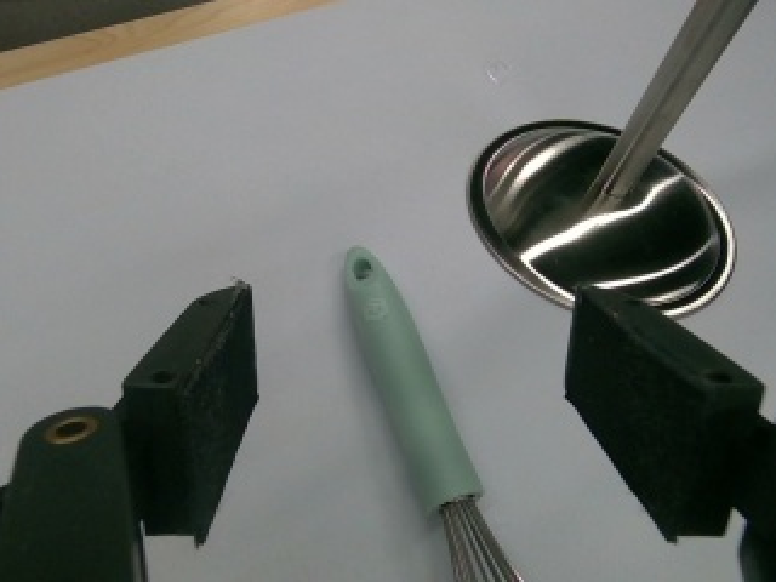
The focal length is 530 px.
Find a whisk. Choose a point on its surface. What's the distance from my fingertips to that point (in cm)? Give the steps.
Where the fingertips would meet: pixel (401, 326), depth ≈ 11.4 cm
Whisk: pixel (447, 481), depth ≈ 18.3 cm
Forward = object depth - fingertip depth = 18.3 - 11.4 = 6.9 cm
Right of the fingertips ≈ 2.2 cm
Down from the fingertips ≈ 5.9 cm
Straight-line distance = sqrt(forward^2 + right^2 + down^2) = sqrt(6.9^2 + 2.2^2 + 5.9^2) = 9.3 cm
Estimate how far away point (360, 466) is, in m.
0.21
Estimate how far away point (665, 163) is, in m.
0.31
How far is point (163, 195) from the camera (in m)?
0.28
